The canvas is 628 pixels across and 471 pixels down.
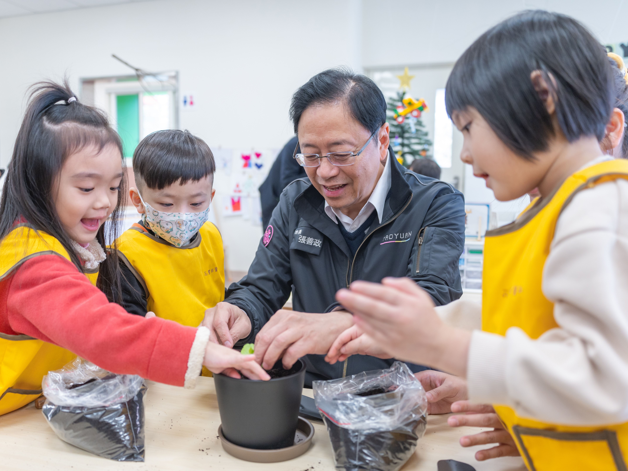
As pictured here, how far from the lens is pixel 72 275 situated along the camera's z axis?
34.2 inches

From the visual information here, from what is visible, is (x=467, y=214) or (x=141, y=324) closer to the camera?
(x=141, y=324)

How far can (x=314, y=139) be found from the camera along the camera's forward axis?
131cm

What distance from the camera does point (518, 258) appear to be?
70 cm

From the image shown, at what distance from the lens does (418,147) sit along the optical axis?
15.1 feet

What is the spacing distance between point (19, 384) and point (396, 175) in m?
1.07

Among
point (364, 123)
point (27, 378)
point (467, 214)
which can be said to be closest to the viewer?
point (27, 378)

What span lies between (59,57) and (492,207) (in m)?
5.00

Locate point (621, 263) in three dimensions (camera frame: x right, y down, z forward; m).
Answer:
(0.34, 0.03, 0.53)

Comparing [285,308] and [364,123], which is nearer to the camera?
[364,123]

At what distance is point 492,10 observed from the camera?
4.65 m

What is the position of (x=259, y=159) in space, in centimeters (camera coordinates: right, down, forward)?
(-57, -79, 501)

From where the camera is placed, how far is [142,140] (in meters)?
1.46

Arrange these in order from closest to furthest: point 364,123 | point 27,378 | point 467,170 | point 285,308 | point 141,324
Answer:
point 141,324
point 27,378
point 364,123
point 285,308
point 467,170

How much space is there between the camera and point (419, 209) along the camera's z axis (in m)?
1.36

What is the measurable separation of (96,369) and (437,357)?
674 millimetres

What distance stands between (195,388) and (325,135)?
72 cm

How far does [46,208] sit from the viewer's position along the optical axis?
0.98 m

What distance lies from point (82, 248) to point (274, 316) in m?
0.45

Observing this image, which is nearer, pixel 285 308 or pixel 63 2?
pixel 285 308

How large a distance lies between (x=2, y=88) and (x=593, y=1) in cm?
643

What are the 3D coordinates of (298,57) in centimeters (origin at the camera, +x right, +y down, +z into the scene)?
(-15, -177, 475)

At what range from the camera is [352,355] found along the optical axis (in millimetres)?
1218
